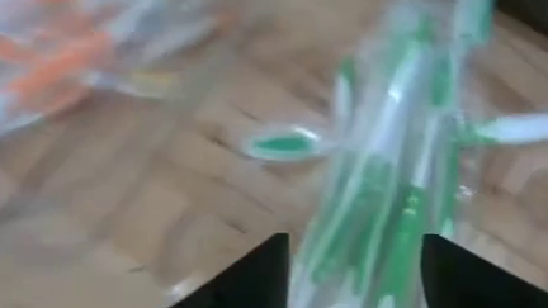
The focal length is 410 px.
Along the viewing direction, how far away is the spot at pixel x=132, y=32? Spell it out.
Twenty-four centimetres

Along the viewing direction, how far away is the spot at pixel x=518, y=189? Spell it out.
Twenty centimetres

Along the viewing direction, how far away is the spot at pixel x=261, y=254? Spell it out.
Nine centimetres

Along the viewing direction, how far away is the spot at pixel x=67, y=223? Spell it out.
Twenty-four centimetres

Along the viewing direction, how far away is the spot at pixel x=383, y=148? Spell it out.
Eighteen centimetres

Along the viewing direction, how far away is the spot at pixel x=240, y=263? Spell it out.
Nine centimetres

What depth would a depth sensor at the camera report for the spot at pixel x=510, y=79? Spell it out.
Twenty-two centimetres

